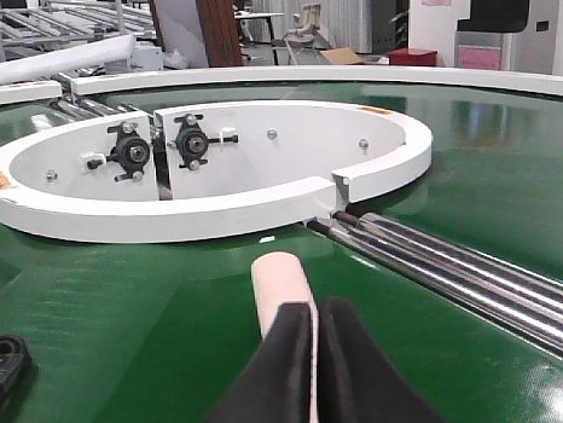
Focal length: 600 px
Of pixel <399, 222> and pixel <277, 348>, the one nearer the lens is pixel <277, 348>.
Of pixel <337, 230> and pixel <491, 163>, the one nearer the lens is pixel <337, 230>.
Of pixel <38, 206> and pixel <209, 44>, the one nearer the lens is pixel <38, 206>.
The z-distance from the camera to pixel <337, 253> is 59 cm.
Pixel <399, 222> lies at a distance from pixel <337, 230> of about 7 cm.
